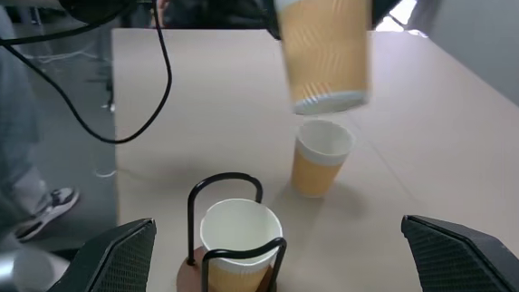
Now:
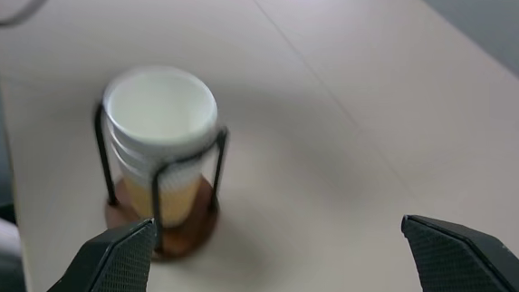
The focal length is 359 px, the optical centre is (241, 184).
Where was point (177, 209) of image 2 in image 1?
[243, 289]
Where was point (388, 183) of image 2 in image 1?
hidden
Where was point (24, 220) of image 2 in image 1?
hidden
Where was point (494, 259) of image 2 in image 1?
on the gripper
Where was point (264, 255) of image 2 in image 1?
out of view
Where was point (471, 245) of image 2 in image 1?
on the gripper
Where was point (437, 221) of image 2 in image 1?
on the gripper
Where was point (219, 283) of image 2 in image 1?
out of view
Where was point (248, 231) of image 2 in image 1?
out of view
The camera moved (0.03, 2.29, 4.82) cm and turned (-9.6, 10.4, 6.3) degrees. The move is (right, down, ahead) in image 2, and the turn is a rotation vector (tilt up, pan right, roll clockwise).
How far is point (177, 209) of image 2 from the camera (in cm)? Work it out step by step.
Same point in image 1: (243, 289)
Lens distortion: small
Corrected for the turn = (243, 289) rotated by (9.6, -10.4, -6.3) degrees = (186, 230)
Shift in y = 230 − 209 = 21 px
Pixels from centre = 230 − 184 = 46 px
Depth = (focal length × move down − pixels from centre × move ahead) / shift = (359 × 2.29 − 46 × 4.82) / 21 = (822.11 − 221.72) / 21 = 600.39 / 21 = 28.6 cm
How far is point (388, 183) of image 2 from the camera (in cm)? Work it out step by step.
Same point in image 1: hidden, so can't triangulate
Depth ≈ 42.3 cm
